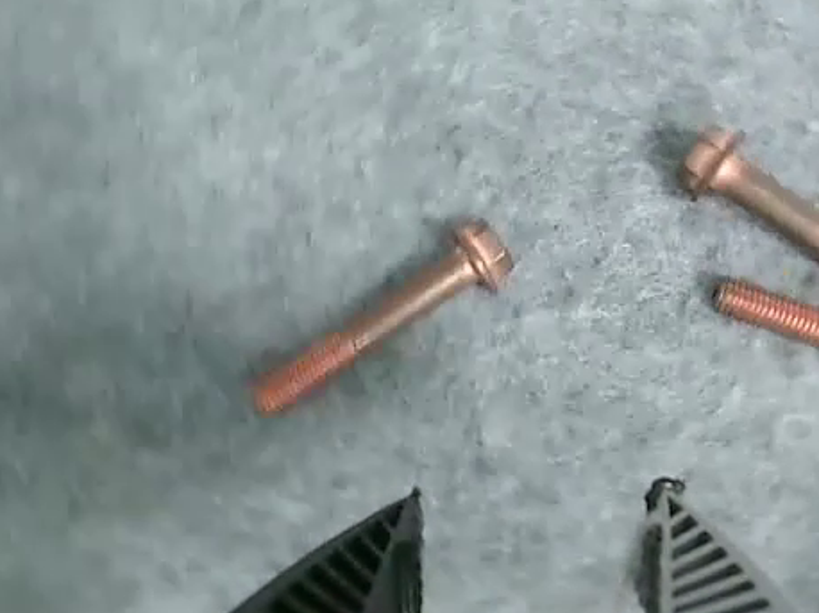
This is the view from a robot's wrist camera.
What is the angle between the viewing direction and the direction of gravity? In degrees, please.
17

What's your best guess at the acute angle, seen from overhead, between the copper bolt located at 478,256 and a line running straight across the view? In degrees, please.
34

